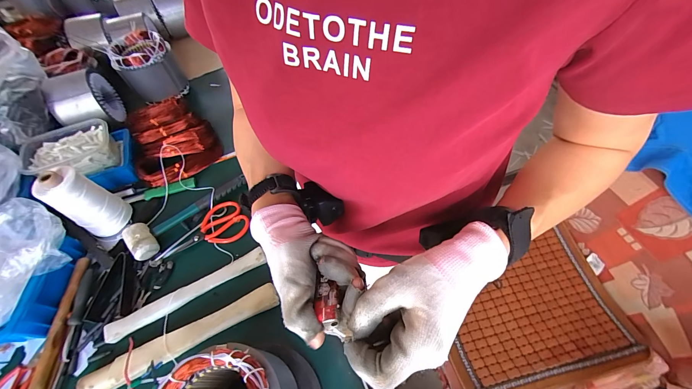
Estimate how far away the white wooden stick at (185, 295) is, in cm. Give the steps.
Endpoints: (104, 337), (264, 255)
Physical size ~ 34.7 cm
Apparent size = sqrt((264 - 104)**2 + (337 - 255)**2) = 180 px
Focal length ~ 290 px
Distance = focal length * physical size / apparent size = 290 * 34.7 / 180 = 55.9 cm
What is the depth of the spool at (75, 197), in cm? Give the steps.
Endpoints: (41, 174), (124, 227)
Physical size ~ 20.7 cm
Apparent size = sqrt((124 - 41)**2 + (227 - 174)**2) = 98 px
Distance = focal length * physical size / apparent size = 290 * 20.7 / 98 = 61.3 cm
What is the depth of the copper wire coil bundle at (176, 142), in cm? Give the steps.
Endpoints: (135, 166), (218, 138)
Physical size ~ 24.0 cm
Apparent size = sqrt((218 - 135)**2 + (166 - 138)**2) = 88 px
Distance = focal length * physical size / apparent size = 290 * 24.0 / 88 = 79.1 cm
